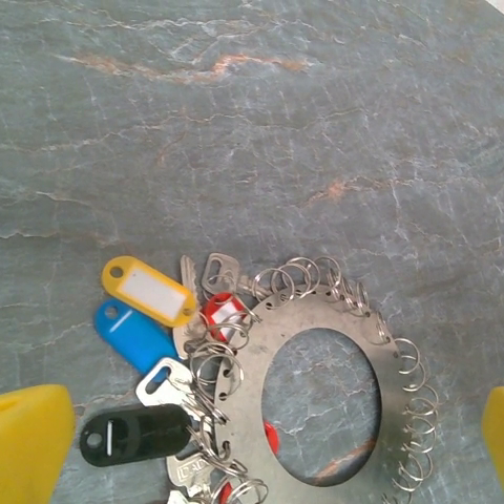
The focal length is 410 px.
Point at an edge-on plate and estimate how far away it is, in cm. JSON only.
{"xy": [311, 312], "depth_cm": 24.8}
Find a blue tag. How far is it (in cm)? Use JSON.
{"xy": [133, 335], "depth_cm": 19.4}
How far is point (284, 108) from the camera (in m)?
0.289
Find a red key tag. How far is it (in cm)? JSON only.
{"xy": [225, 307], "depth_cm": 22.2}
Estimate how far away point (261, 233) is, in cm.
25.2
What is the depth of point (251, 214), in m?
0.252
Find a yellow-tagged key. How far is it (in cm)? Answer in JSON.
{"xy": [131, 280], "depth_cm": 20.0}
